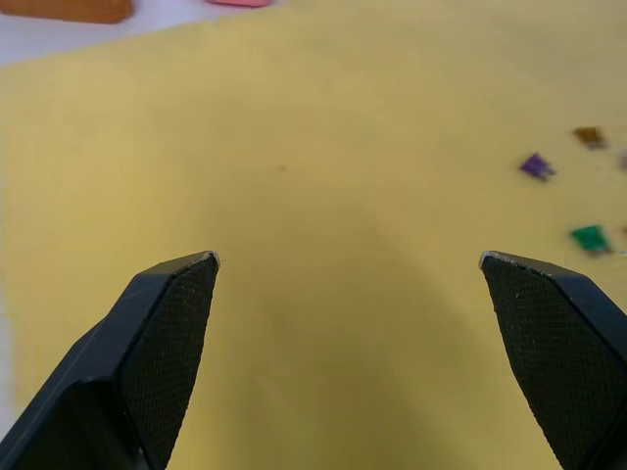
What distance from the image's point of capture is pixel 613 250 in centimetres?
20.3

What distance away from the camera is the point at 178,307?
0.250ft

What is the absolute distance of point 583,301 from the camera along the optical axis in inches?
2.70

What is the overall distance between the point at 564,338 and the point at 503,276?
2.5 cm

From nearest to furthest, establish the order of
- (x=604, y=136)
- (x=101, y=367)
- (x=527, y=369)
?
(x=101, y=367)
(x=527, y=369)
(x=604, y=136)

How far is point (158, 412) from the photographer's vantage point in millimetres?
67

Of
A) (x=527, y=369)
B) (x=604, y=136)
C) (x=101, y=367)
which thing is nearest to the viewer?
(x=101, y=367)

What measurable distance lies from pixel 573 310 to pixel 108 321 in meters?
0.081

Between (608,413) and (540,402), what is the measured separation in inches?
0.69

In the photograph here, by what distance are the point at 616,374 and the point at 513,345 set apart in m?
0.031

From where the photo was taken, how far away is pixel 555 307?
0.073 meters

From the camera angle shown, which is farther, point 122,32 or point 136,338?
point 122,32

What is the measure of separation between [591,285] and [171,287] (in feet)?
0.263

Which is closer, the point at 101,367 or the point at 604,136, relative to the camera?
the point at 101,367

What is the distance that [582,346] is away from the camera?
0.066 m

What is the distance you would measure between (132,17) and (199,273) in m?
0.337

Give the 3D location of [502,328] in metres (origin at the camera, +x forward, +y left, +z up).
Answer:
(0.096, -0.048, -0.025)

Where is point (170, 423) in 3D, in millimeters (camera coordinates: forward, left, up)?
(71, 27, -36)

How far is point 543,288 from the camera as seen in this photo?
7.7 centimetres

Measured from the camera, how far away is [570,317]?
0.224 ft

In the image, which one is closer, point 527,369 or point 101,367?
point 101,367

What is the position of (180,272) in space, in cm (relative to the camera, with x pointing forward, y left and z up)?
(7.9, 2.7, -0.9)

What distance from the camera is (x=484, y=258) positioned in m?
0.104
